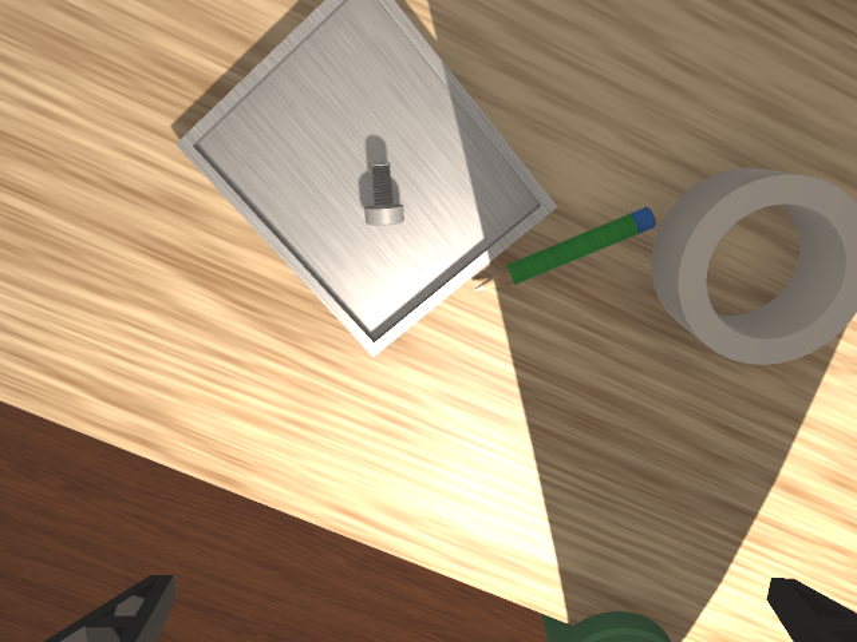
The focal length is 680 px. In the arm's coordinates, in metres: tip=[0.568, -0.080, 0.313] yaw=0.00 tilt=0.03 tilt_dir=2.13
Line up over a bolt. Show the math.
Bolt: at (383, 199)
Where the gripper would land: (440, 242)
Gap right in the picture ≈ -0.034 m
Gap up in the picture ≈ 0.027 m
Picture right, in the arm's axes = (cos(yaw), sin(yaw)) = (cos(0.00), sin(0.00)) = (1.000, 0.000)
Picture up, in the arm's axes = (-sin(yaw), cos(yaw)) = (0.000, 1.000)
Move = gap right × picture right + gap up × picture up = -0.034 × (1.000, 0.000) + 0.027 × (0.000, 1.000) = (-0.034, 0.027) m
New position = tip + move = (0.568, -0.080) + (-0.034, 0.027) = (0.534, -0.053) m
Distance to move = √((-0.034)² + 0.027²) = 0.043 m
Lined up before the move (within 0.02 m)? 0.043 ≥ 0.02, so no
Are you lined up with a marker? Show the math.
Marker: at (572, 249)
Where the gripper would land: (440, 242)
Gap right in the picture ≈ 0.078 m
Gap up in the picture ≈ -0.001 m
Picture right, in the arm's axes = (cos(yaw), sin(yaw)) = (cos(0.00), sin(0.00)) = (1.000, 0.000)
Picture up, in the arm's axes = (-sin(yaw), cos(yaw)) = (0.000, 1.000)
Move = gap right × picture right + gap up × picture up = 0.078 × (1.000, 0.000) + (-0.001) × (0.000, 1.000) = (0.078, -0.001) m
New position = tip + move = (0.568, -0.080) + (0.078, -0.001) = (0.646, -0.081) m
Distance to move = √(0.078² + (-0.001)²) = 0.078 m
Lined up (within 0.02 m)? 0.078 ≥ 0.02, so no
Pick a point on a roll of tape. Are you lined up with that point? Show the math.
Roll of tape: at (809, 288)
Where the gripper would land: (440, 242)
Gap right in the picture ≈ 0.219 m
Gap up in the picture ≈ -0.020 m
Picture right, in the arm's axes = (cos(yaw), sin(yaw)) = (cos(0.00), sin(0.00)) = (1.000, 0.000)
Picture up, in the arm's axes = (-sin(yaw), cos(yaw)) = (0.000, 1.000)
Move = gap right × picture right + gap up × picture up = 0.219 × (1.000, 0.000) + (-0.020) × (0.000, 1.000) = (0.219, -0.020) m
New position = tip + move = (0.568, -0.080) + (0.219, -0.020) = (0.787, -0.100) m
Distance to move = √(0.219² + (-0.020)²) = 0.220 m
Lined up (within 0.02 m)? 0.220 ≥ 0.02, so no
